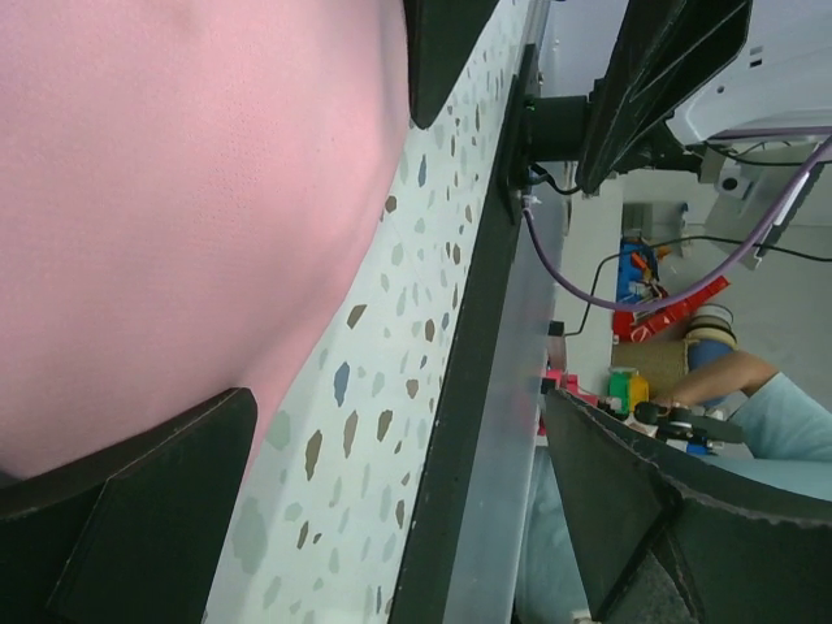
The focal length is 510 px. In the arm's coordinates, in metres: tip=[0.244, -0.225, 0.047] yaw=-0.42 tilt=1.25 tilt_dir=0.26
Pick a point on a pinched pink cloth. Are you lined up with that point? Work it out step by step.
Pinched pink cloth: at (151, 295)
Spot straight below the gripper: (274, 379)
Gap right in the image ≈ -0.050 m
Gap up in the image ≈ 0.035 m
Image right, in the arm's axes = (cos(yaw), sin(yaw)) = (cos(-0.42), sin(-0.42)) = (0.913, -0.408)
Image up, in the arm's axes = (-sin(yaw), cos(yaw)) = (0.408, 0.913)
Move = gap right * image right + gap up * image up = -0.050 * (0.913, -0.408) + 0.035 * (0.408, 0.913) = (-0.031, 0.052) m
New position = tip + move = (0.244, -0.225) + (-0.031, 0.052) = (0.213, -0.173) m
Distance to move = sqrt((-0.031)^2 + 0.052^2) = 0.061 m
Lined up (within 0.02 m)? 0.061 >= 0.02, so no
